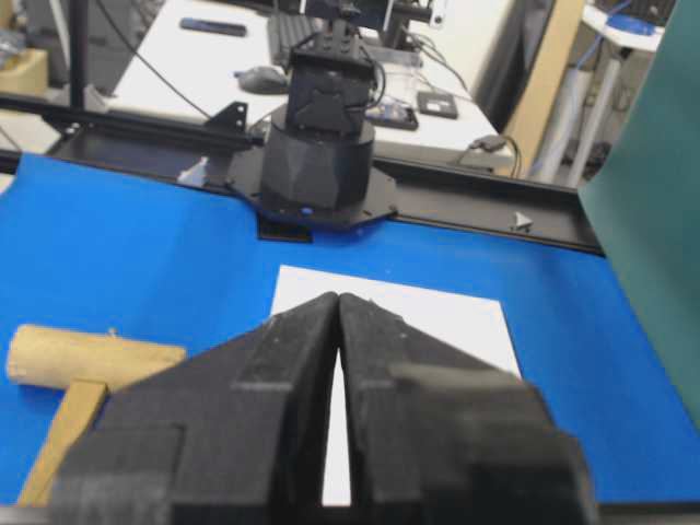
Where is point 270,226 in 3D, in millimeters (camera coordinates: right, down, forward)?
(-76, -47, 727)

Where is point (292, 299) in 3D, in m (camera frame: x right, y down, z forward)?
(-0.047, 0.023, 0.629)

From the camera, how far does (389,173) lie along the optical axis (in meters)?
0.892

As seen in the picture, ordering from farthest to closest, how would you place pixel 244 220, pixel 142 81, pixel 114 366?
pixel 142 81 > pixel 244 220 > pixel 114 366

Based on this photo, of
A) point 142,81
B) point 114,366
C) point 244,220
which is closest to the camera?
point 114,366

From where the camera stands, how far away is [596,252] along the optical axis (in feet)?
2.621

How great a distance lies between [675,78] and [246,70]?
28.69 inches

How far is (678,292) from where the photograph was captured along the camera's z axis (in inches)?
24.29

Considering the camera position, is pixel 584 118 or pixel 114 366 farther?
pixel 584 118

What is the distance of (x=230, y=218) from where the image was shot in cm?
73.6

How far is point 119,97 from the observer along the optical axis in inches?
39.63

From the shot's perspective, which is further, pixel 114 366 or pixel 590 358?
pixel 590 358

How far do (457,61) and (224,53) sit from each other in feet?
2.097

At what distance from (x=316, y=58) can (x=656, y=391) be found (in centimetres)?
40.8

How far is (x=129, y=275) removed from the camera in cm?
62.2

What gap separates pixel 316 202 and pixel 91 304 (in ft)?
0.812

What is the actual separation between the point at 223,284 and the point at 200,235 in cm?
8.8

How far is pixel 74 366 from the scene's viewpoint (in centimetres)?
47.4

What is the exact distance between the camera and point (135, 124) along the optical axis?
2.889 ft

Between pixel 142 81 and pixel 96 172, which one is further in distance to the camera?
pixel 142 81

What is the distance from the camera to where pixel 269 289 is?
635 millimetres

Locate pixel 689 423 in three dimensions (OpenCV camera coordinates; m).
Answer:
(0.275, 0.121, 0.568)

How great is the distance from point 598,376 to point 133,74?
829mm
